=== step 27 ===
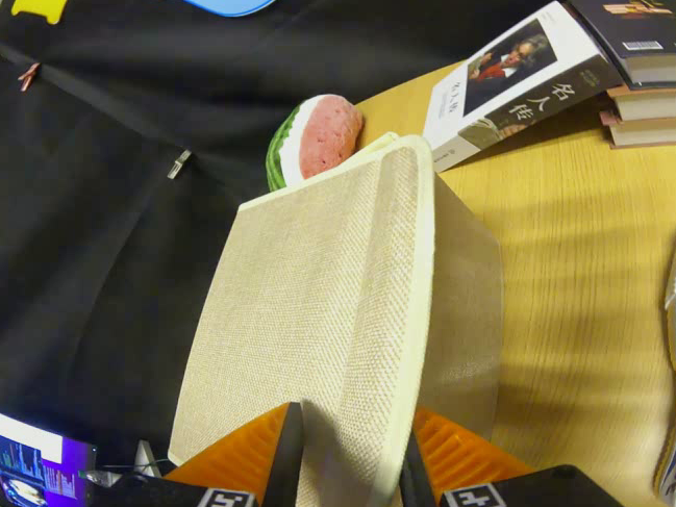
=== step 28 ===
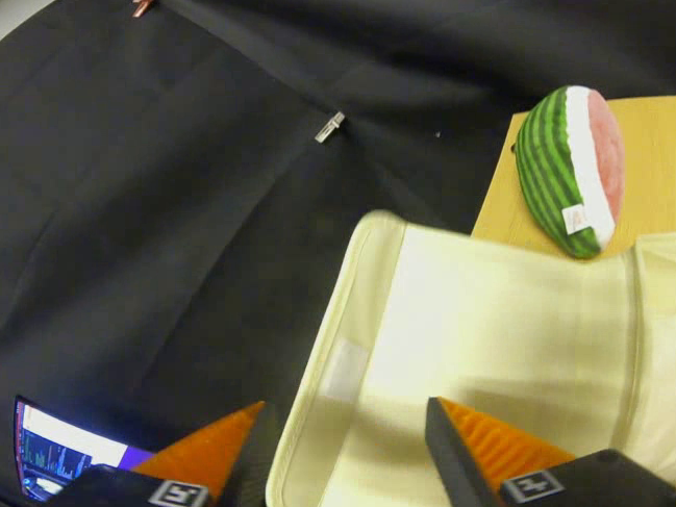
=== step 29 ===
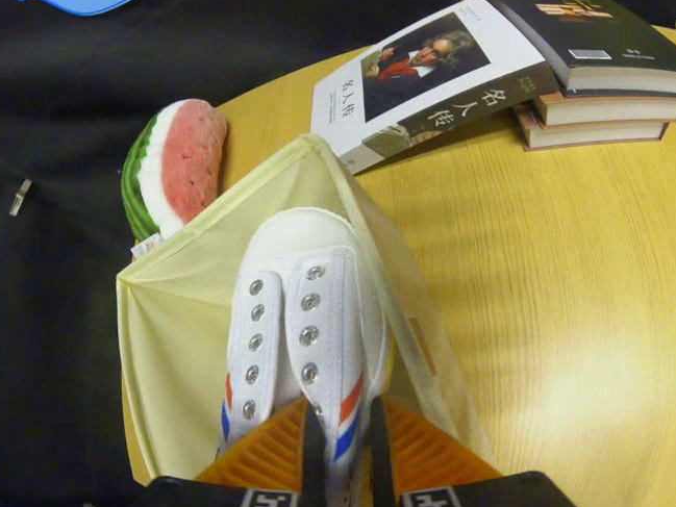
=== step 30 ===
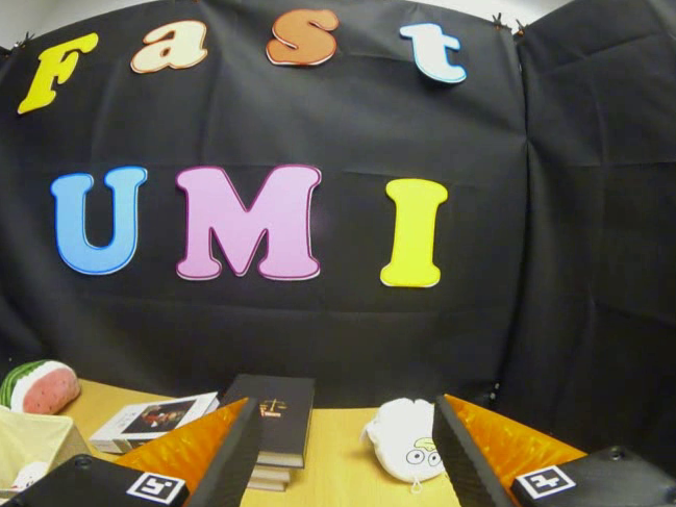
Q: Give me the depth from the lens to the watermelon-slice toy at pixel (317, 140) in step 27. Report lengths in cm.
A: Roughly 51.6 centimeters
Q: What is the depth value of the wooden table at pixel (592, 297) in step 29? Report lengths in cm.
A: Roughly 23.1 centimeters
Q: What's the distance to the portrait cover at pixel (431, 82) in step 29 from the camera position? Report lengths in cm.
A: Roughly 26.7 centimeters
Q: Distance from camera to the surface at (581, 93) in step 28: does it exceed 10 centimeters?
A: Yes
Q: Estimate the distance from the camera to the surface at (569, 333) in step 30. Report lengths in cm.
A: Roughly 78.5 centimeters
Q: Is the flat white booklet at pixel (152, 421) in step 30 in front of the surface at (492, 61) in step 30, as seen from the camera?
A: Yes
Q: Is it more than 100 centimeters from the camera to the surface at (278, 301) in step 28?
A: No
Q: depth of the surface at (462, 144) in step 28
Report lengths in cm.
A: Roughly 81.3 centimeters
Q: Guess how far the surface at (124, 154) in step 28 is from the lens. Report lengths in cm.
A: Roughly 59.4 centimeters
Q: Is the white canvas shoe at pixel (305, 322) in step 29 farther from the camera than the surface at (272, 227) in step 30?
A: No
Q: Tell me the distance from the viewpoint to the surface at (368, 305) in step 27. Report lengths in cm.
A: Roughly 14.6 centimeters
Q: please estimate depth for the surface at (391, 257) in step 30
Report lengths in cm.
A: Roughly 90.8 centimeters
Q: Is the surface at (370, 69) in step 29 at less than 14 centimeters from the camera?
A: No
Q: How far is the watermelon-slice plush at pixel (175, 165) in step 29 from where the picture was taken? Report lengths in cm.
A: Roughly 39.8 centimeters
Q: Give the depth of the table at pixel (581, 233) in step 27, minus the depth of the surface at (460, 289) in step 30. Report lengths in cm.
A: -69.7 centimeters
